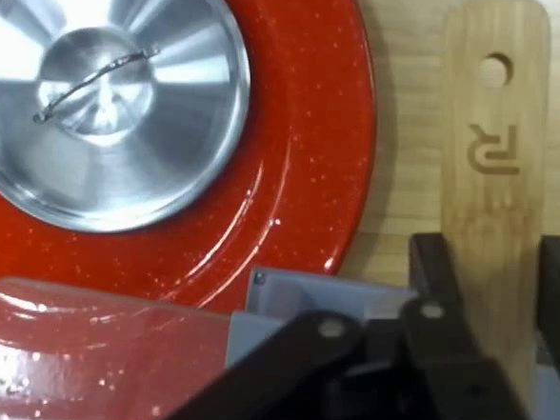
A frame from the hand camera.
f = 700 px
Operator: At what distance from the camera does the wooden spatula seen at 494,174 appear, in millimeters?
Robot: 154 mm
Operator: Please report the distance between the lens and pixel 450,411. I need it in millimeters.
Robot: 90 mm
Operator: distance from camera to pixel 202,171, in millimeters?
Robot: 294 mm
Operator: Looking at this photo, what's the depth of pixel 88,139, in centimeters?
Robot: 29.7 cm
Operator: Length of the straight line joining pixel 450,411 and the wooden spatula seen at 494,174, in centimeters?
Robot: 7.7 cm
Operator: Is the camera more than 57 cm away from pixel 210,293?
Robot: Nope
